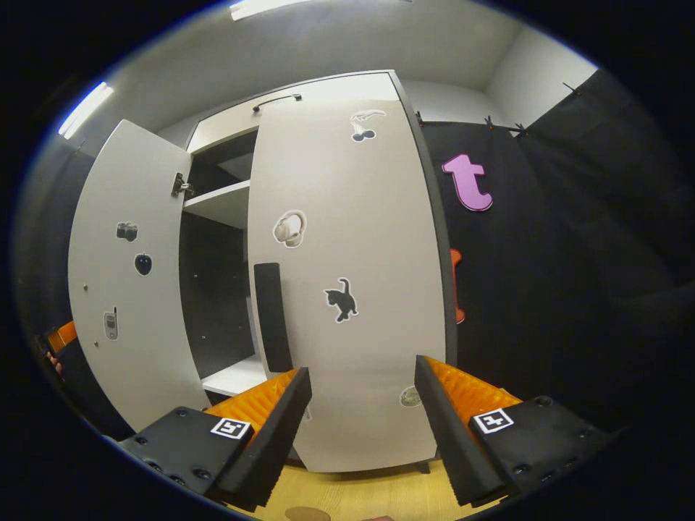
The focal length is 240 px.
what is distance of the spot at pixel (x=491, y=168) to the camera
[A] 1.738 m [B] 8.162 m [C] 0.802 m [D] 3.766 m
[C]
Give me the depth of the spot at pixel (x=531, y=328).
[A] 0.085 m [B] 0.685 m [C] 0.341 m [D] 0.170 m
[B]
How far is the spot at pixel (x=279, y=179) from where the picture was taken?
[A] 0.606 m [B] 0.324 m
[B]
Can you tell how far the spot at pixel (x=228, y=173) is from the camera?
[A] 0.894 m [B] 0.605 m
[B]
If you measured from the camera, how much farther would the spot at pixel (x=418, y=137) be than the spot at pixel (x=264, y=288)?
[A] 0.045 m [B] 0.075 m [C] 0.027 m
[A]
Depth of the spot at pixel (x=251, y=237) from the viewer?
[A] 0.316 m [B] 0.170 m
[A]
